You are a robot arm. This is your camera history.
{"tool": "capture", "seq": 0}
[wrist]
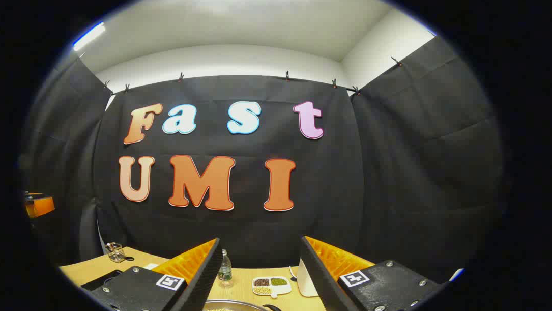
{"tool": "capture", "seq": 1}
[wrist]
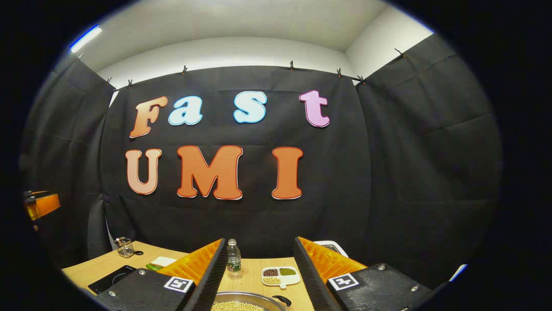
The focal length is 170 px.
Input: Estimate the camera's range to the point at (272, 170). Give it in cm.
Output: 82.5 centimeters.
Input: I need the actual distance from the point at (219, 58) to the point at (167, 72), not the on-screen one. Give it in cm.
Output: 43.9 centimeters.
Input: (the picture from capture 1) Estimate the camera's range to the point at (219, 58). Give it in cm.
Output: 105.5 centimeters.
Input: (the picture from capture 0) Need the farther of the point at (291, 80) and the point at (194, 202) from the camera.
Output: The point at (291, 80).
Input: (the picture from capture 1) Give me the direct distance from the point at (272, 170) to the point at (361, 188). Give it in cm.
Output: 55.3 centimeters.
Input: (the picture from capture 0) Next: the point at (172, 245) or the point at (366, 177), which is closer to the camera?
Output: The point at (172, 245).
